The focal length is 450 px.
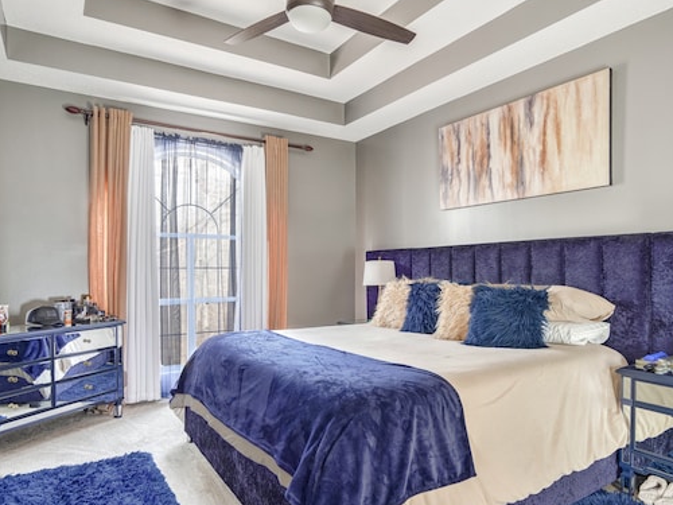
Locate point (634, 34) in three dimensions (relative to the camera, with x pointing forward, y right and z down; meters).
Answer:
(2.72, 1.82, -1.33)

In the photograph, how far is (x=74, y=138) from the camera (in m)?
3.81

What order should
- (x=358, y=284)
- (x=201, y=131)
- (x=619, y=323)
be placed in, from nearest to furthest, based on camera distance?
(x=619, y=323), (x=201, y=131), (x=358, y=284)

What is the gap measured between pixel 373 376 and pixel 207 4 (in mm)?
2904

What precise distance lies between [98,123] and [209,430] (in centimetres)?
273

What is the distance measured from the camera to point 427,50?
346cm

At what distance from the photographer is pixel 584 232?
9.89 ft

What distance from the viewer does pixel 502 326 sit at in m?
2.66

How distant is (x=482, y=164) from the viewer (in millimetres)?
3684

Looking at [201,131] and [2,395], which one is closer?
[2,395]

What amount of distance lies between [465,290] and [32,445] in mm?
3131

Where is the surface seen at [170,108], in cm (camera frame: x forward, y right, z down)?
(421, -155, -134)

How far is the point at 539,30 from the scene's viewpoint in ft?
9.17

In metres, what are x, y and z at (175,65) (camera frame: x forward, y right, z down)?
(3.79, -1.35, -1.57)

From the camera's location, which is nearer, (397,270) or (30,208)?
(30,208)

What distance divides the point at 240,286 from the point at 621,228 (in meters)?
3.30

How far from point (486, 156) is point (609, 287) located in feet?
4.62

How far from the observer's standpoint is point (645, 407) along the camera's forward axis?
89.7 inches

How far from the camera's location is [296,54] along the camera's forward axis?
387cm

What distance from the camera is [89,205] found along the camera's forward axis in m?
3.84

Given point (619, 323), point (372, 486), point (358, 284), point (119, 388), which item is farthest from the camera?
point (358, 284)

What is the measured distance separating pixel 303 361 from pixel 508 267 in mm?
1890

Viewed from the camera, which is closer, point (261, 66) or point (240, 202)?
point (261, 66)
